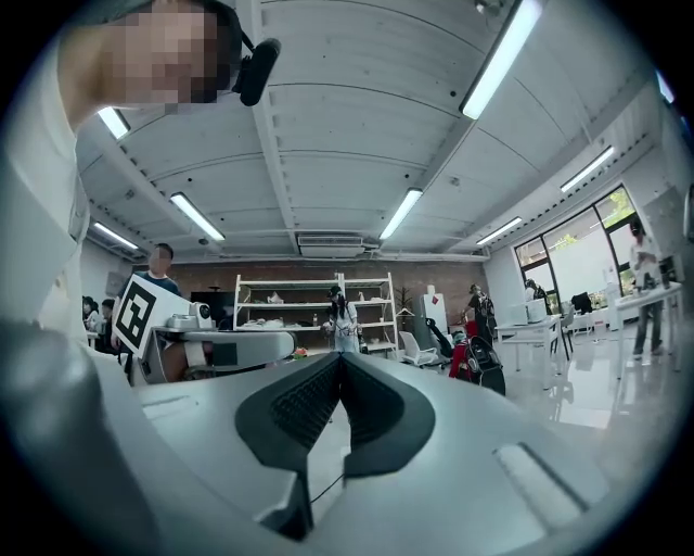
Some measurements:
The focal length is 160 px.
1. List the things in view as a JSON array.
["gripper jaws", "people", "black-and-white marker board", "shelving unit", "ceiling lights", "air conditioner", "windows", "tables", "chair", "backpack"]
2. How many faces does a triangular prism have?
Five faces
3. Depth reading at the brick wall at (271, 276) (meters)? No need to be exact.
Approximately 3.6 m
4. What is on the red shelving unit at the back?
The shelving unit at the back is whitish, not red, and holds assorted small items.
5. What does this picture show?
A fisheye view past a gripper's dark jaws shows a bright workshop-like room with several people, shelves, tables and large windows.
